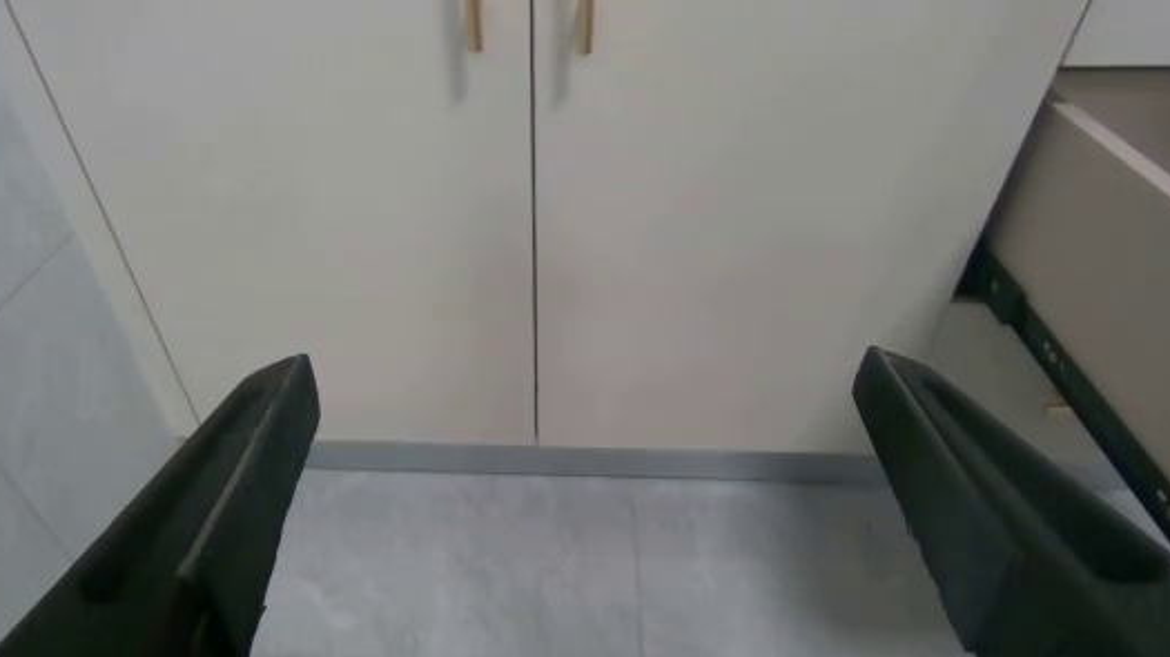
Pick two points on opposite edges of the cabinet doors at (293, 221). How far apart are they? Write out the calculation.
True size ~ 41.1 cm
Edge pixels: (110, 221), (531, 221)
Size in pixels = 531 - 110 = 421 px
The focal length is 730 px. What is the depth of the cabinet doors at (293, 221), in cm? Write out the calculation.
Distance from the camera = focal length * true size / size in pixels = 730 * 41.1 / 421 = 71.3 cm
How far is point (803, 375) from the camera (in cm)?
82.1
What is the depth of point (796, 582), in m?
0.901
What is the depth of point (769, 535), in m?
0.953
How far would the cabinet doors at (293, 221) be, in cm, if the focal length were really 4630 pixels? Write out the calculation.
Distance from the camera = focal length * true size / size in pixels = 4630 * 41.1 / 421 = 452.0 cm
